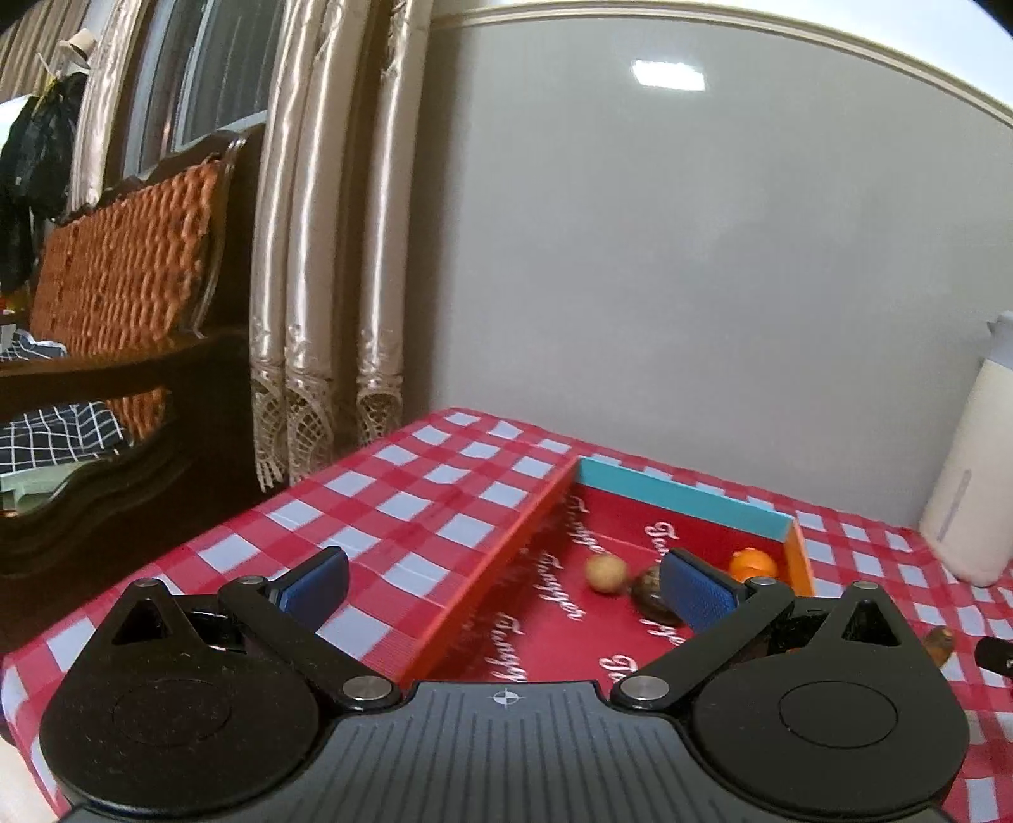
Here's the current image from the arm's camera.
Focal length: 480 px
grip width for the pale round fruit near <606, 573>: 2.5 centimeters
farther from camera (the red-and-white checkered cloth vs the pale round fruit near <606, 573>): The red-and-white checkered cloth
